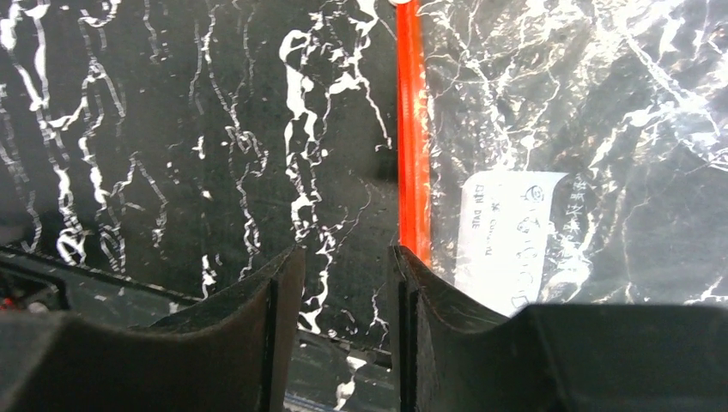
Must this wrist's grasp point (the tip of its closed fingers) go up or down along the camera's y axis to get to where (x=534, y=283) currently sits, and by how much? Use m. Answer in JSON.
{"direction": "down", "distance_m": 0.031}

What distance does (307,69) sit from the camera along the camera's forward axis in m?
0.226

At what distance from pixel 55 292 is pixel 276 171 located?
10.46 inches

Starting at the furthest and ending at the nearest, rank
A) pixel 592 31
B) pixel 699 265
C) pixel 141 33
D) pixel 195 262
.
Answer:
pixel 195 262, pixel 141 33, pixel 699 265, pixel 592 31

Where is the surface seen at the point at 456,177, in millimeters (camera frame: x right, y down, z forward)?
(56, -20, 229)

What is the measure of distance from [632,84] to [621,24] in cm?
3.1

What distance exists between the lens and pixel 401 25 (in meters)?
0.199

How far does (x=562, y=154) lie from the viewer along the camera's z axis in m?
0.211

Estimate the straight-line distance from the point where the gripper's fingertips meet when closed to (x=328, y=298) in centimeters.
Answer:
14.3

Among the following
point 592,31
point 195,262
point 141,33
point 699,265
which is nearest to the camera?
point 592,31

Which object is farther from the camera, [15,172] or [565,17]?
[15,172]

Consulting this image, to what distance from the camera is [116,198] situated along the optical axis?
0.293 metres

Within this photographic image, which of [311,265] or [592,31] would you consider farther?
[311,265]

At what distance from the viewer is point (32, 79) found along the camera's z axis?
10.67 inches

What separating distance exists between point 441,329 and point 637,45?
202 millimetres

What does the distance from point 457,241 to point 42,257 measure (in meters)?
0.367

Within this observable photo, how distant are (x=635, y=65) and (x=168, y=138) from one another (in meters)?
0.289

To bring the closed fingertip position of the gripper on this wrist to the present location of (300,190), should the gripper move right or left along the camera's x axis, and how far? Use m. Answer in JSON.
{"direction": "left", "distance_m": 0.036}

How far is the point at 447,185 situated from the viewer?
23.2 centimetres

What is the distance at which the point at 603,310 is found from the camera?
3.4 centimetres

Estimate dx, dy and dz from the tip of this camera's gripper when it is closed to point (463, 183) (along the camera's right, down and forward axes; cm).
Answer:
(6.9, -3.3, 8.0)

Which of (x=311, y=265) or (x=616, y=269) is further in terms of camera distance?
(x=311, y=265)

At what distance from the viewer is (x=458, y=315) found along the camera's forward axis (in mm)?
76

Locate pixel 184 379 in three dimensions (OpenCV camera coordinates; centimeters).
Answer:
(-2.6, 2.5, 5.4)

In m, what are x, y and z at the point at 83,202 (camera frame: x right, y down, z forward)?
(-0.230, -0.006, 0.302)

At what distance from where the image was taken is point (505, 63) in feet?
0.661

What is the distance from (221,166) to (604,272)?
26.1 centimetres
